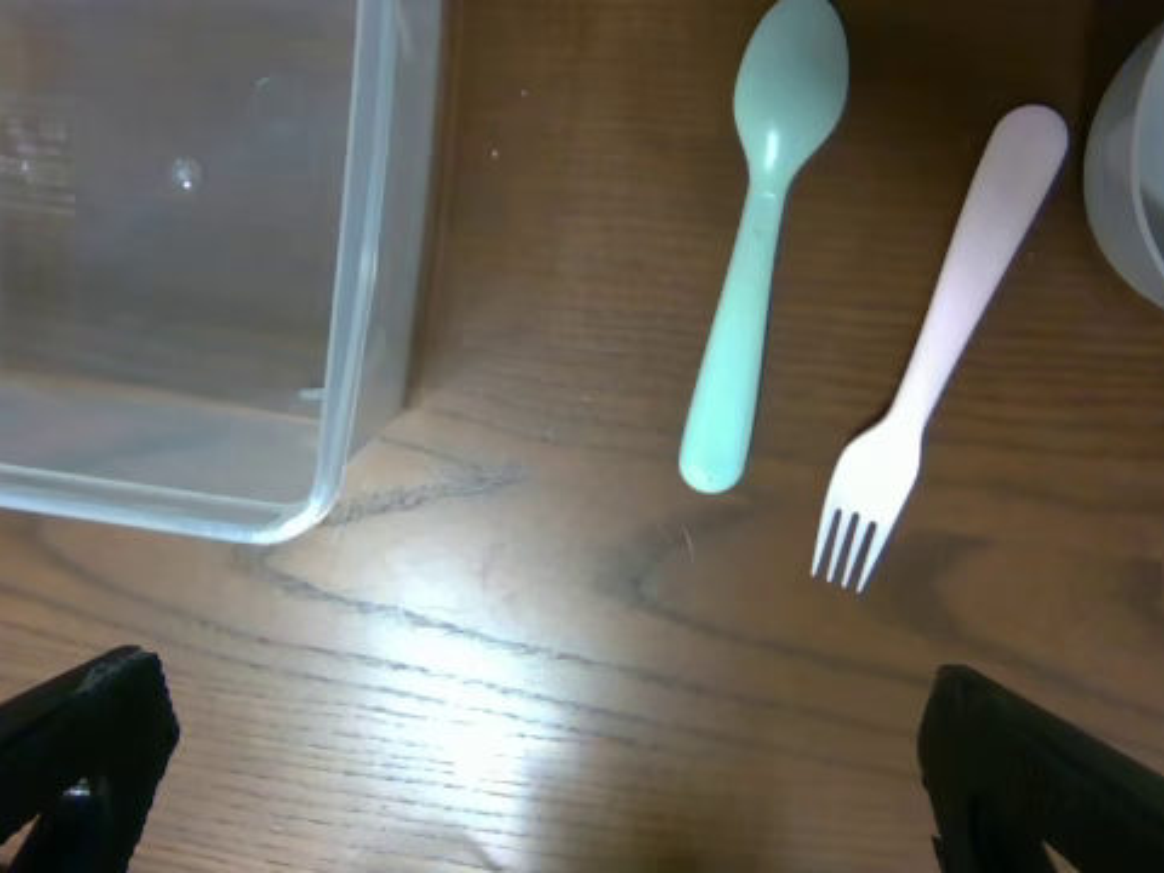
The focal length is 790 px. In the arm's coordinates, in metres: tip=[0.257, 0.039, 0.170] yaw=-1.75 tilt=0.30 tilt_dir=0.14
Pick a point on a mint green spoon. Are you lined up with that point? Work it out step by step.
Mint green spoon: pixel (791, 88)
Where the gripper would land: (585, 459)
Gap right in the picture ≈ 0.061 m
Gap up in the picture ≈ 0.119 m
Picture right, in the arm's axes = (cos(yaw), sin(yaw)) = (cos(-1.75), sin(-1.75)) = (-0.178, -0.984)
Picture up, in the arm's axes = (-sin(yaw), cos(yaw)) = (0.984, -0.178)
Move = gap right × picture right + gap up × picture up = 0.061 × (-0.178, -0.984) + 0.119 × (0.984, -0.178) = (0.106, -0.081) m
New position = tip + move = (0.257, 0.039) + (0.106, -0.081) = (0.363, -0.042) m
Length of the move = √(0.106² + (-0.081)²) = 0.133 m
Lined up (within 0.02 m)? 0.133 ≥ 0.02, so no
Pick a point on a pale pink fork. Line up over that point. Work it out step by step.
Pale pink fork: pixel (871, 476)
Where the gripper would land: (585, 459)
Gap right in the picture ≈ 0.095 m
Gap up in the picture ≈ -0.002 m
Picture right, in the arm's axes = (cos(yaw), sin(yaw)) = (cos(-1.75), sin(-1.75)) = (-0.178, -0.984)
Picture up, in the arm's axes = (-sin(yaw), cos(yaw)) = (0.984, -0.178)
Move = gap right × picture right + gap up × picture up = 0.095 × (-0.178, -0.984) + (-0.002) × (0.984, -0.178) = (-0.019, -0.093) m
New position = tip + move = (0.257, 0.039) + (-0.019, -0.093) = (0.238, -0.054) m
Length of the move = √((-0.019)² + (-0.093)²) = 0.095 m
Lined up before moving (within 0.02 m)? 0.095 ≥ 0.02, so no
